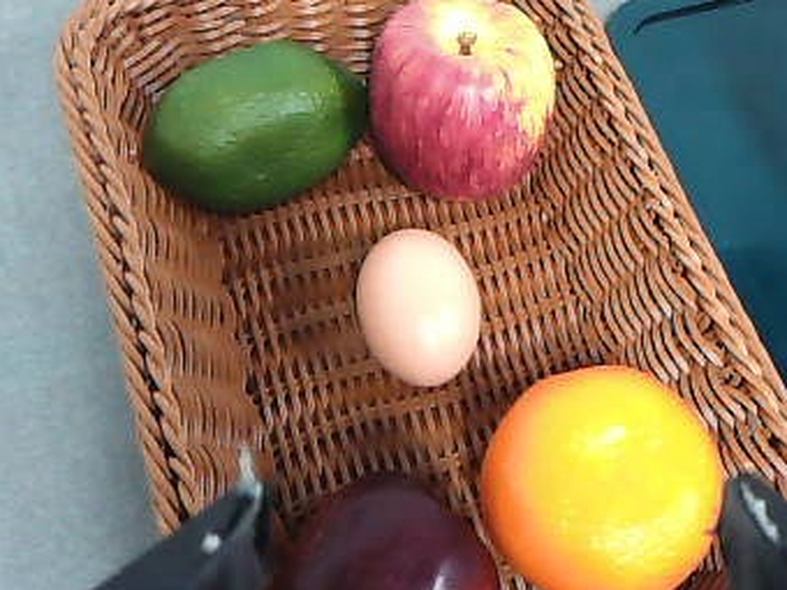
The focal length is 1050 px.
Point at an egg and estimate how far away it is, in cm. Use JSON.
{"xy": [417, 304], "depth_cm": 36.1}
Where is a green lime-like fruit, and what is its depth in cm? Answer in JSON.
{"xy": [253, 126], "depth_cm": 37.3}
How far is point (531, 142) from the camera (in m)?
0.389
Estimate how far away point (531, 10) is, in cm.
42.9
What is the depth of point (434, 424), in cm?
38.4
